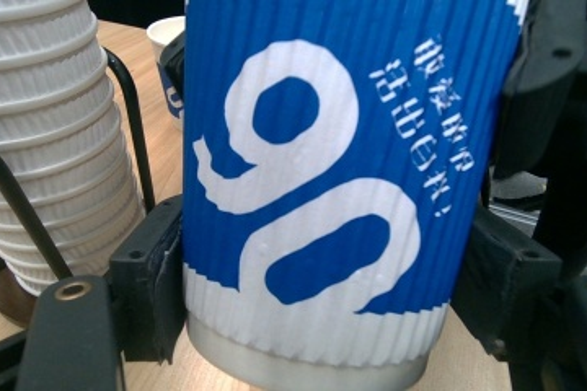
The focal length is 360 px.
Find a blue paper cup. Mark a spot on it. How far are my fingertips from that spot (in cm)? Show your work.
Where the fingertips would meet: pixel (306, 219), depth ≈ 11.4 cm
Blue paper cup: pixel (341, 96), depth ≈ 5.2 cm
Forward = object depth − fingertip depth = 5.2 − 11.4 = -6.2 cm
Right of the fingertips ≈ 0.0 cm
Down from the fingertips ≈ -2.2 cm
Distance = √(forward² + right² + down²) = √((-6.2)² + 0.0² + (-2.2)²) = 6.6 cm
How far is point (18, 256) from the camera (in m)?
0.173
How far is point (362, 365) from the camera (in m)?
0.065
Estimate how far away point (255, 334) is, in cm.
6.6
